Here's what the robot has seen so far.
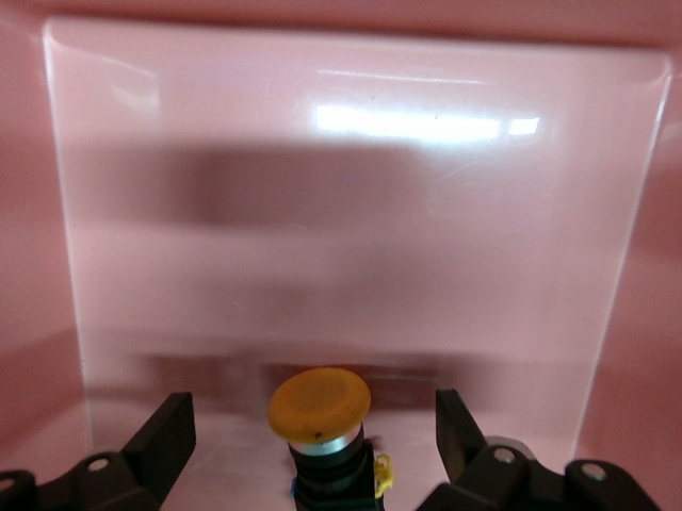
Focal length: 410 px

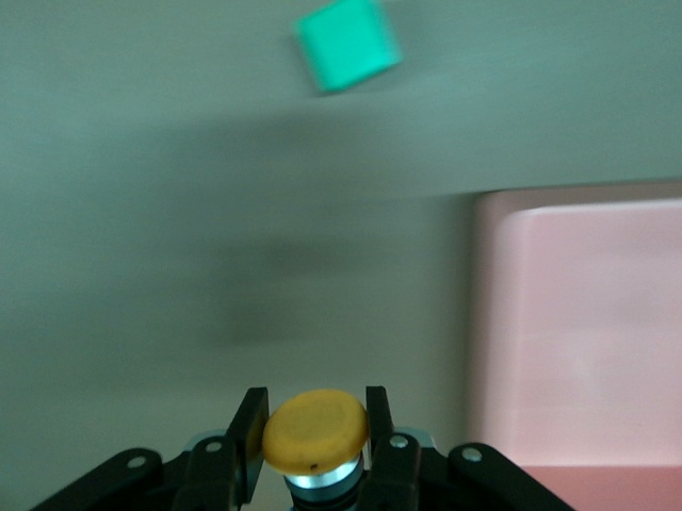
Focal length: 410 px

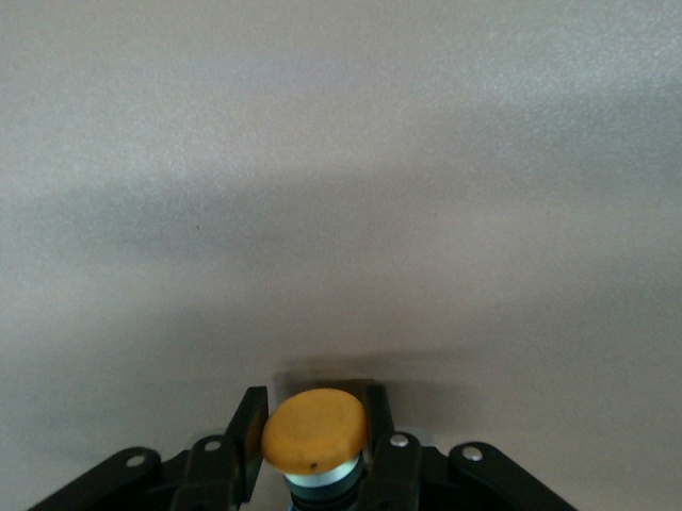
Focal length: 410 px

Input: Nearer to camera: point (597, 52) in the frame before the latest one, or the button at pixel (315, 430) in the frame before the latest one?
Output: The button at pixel (315, 430) in the frame before the latest one, by the look of it.
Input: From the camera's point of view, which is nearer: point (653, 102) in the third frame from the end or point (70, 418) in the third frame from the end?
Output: Point (653, 102) in the third frame from the end is nearer.
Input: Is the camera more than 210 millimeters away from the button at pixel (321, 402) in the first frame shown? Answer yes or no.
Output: no
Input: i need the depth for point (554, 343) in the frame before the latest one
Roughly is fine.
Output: The camera is 392 millimeters from point (554, 343) in the frame before the latest one.
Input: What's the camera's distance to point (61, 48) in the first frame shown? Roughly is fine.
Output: That's 144 millimeters.
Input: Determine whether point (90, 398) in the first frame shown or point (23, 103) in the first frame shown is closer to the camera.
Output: The nearer one is point (23, 103) in the first frame shown.
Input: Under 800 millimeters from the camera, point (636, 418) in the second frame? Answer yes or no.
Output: yes
